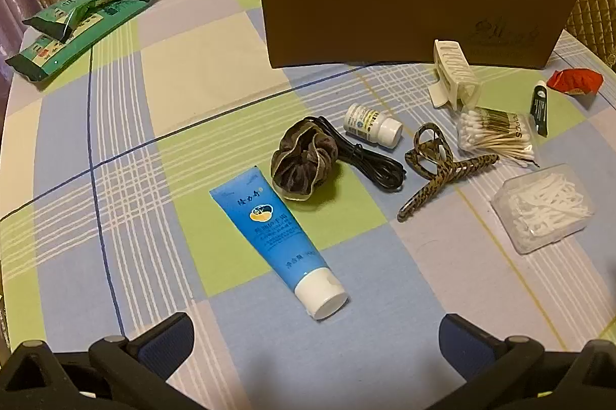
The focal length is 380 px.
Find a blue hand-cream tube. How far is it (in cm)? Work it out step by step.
Location: (260, 215)
Endpoints: (263, 258), (302, 229)
Apparent size = sqrt((302 - 263)**2 + (258 - 229)**2) = 49 px
Actual size ~ 3.3 cm
Depth = focal length * actual size / apparent size = 380 * 3.3 / 49 = 25.6 cm
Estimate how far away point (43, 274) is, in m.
0.262
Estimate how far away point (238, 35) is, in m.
0.400
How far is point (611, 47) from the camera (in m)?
0.623
